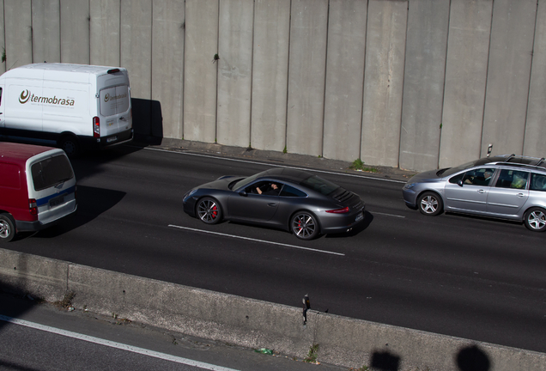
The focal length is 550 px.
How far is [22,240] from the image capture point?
11.2m

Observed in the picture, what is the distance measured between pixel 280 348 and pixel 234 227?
5.18 meters

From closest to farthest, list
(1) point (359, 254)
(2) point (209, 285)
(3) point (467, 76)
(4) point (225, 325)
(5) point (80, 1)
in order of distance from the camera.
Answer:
(4) point (225, 325), (2) point (209, 285), (1) point (359, 254), (3) point (467, 76), (5) point (80, 1)

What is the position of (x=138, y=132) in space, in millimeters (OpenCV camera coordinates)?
(-5512, -2166, 22422)

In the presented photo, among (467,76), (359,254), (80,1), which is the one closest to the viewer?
(359,254)

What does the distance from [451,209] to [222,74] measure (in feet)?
36.0

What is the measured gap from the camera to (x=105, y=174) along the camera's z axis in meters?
16.4

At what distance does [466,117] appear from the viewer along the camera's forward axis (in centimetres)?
1877

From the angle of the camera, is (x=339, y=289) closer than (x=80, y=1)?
Yes

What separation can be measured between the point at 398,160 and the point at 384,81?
2.87 meters

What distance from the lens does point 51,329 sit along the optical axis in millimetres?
7859

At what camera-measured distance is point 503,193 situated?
13117 mm

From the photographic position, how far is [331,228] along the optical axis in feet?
37.9

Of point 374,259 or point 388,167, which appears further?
point 388,167

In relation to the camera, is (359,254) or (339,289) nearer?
(339,289)

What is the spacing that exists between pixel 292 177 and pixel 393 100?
8.68 meters

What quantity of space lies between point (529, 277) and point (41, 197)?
31.2 feet

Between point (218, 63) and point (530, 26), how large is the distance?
1101 cm

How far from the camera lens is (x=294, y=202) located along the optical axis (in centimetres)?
1170

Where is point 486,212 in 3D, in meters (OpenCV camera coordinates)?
(5.24, 0.66, 13.41)

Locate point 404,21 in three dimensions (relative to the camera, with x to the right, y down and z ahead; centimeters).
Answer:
(458, -568, 1898)

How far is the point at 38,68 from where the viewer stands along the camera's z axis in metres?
17.3

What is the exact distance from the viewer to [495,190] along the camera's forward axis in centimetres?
1320
